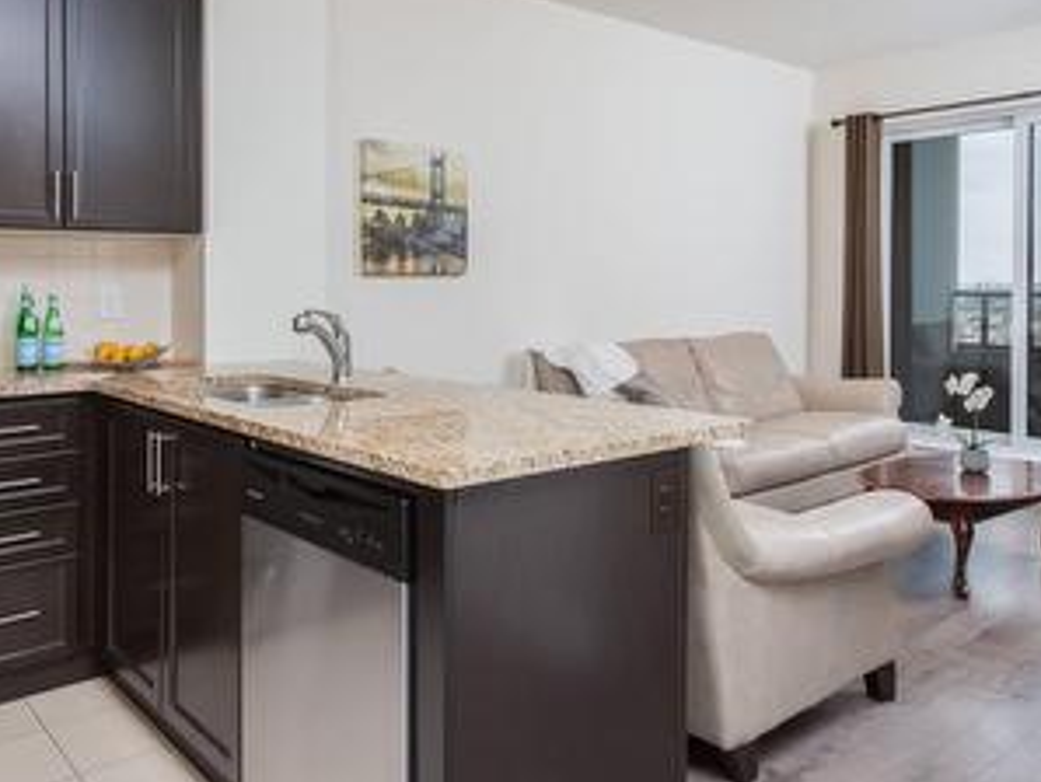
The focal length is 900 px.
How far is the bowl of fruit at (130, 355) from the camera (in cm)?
320.7
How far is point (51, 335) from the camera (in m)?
3.148
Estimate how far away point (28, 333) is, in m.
3.102
